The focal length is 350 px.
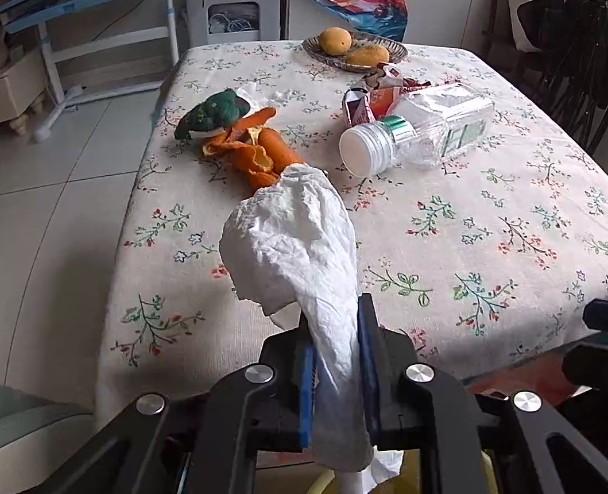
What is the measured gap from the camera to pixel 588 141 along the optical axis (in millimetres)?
977

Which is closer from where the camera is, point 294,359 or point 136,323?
point 294,359

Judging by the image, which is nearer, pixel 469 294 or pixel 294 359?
pixel 294 359

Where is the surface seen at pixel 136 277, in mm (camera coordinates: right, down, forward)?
(-108, 21, 210)

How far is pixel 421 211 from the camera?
260 mm

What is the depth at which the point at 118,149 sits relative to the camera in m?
1.04

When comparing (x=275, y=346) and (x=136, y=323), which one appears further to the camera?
(x=136, y=323)

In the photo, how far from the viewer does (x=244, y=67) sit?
1.395 ft

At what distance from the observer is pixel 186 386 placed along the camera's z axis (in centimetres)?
17.5

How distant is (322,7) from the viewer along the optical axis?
1.12m

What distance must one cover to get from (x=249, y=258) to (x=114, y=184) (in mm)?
990

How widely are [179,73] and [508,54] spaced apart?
140.9 centimetres

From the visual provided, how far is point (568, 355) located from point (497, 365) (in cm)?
11.4

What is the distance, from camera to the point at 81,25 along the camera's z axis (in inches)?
43.43

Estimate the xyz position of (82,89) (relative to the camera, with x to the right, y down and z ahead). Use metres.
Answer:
(-1.066, -0.705, 1.311)

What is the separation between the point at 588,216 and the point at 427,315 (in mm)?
215

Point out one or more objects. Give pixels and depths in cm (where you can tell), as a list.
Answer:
- clear plastic bottle [425,129]
- crumpled white paper towel [289,244]: 11.6 cm
- dark plate [354,50]
- green scrap [211,112]: 27.4 cm
- counter [534,210]: 26.2 cm

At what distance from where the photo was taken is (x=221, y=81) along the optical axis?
1.297 feet
